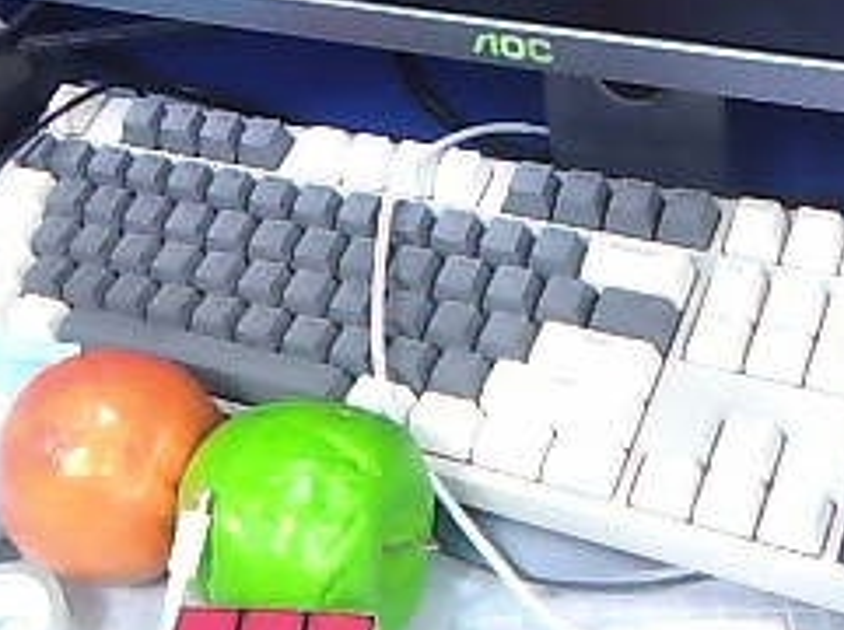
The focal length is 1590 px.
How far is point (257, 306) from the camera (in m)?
0.575
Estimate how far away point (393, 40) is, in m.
0.470
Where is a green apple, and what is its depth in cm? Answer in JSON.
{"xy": [320, 519], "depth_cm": 45.9}
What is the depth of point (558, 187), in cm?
58.1
